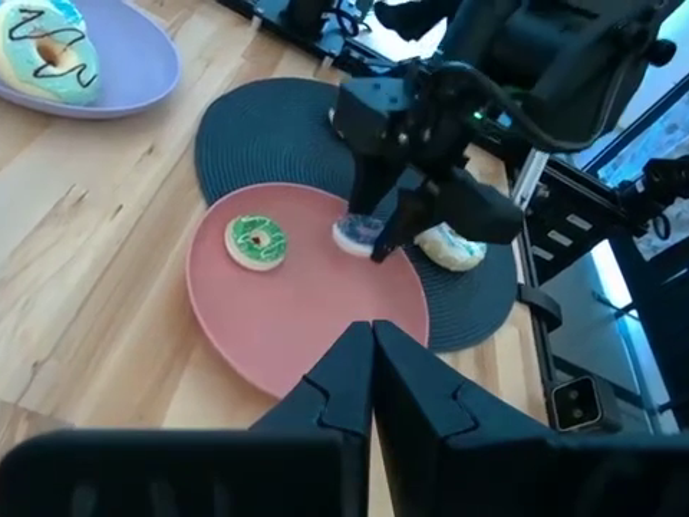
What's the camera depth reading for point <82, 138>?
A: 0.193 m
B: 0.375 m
B
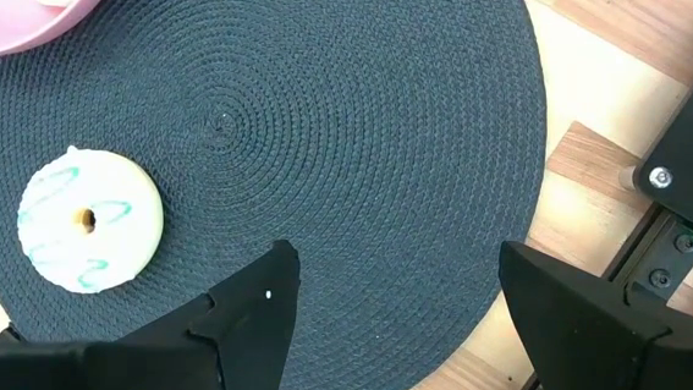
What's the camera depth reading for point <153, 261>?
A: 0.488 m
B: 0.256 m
B
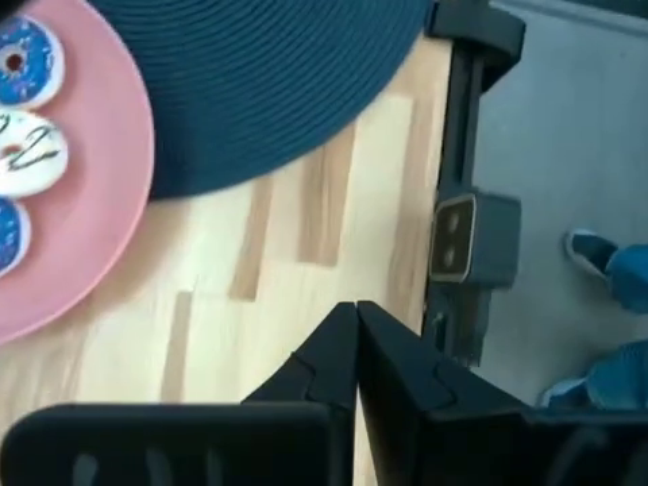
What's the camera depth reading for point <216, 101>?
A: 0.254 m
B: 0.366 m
A
